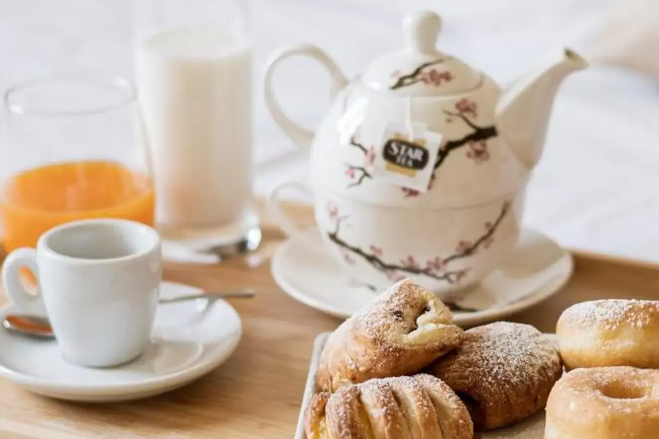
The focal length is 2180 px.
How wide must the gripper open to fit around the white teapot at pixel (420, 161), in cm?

Roughly 15.8cm.

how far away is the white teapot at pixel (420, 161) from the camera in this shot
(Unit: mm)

1017mm or so.

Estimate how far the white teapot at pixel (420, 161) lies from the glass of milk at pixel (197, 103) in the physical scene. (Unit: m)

roughly 0.167m

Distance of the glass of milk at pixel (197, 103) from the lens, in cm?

Around 113.2cm.

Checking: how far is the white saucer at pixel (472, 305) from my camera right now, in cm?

105.1cm from the camera.

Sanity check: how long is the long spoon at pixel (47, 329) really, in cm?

Around 11.7cm long.

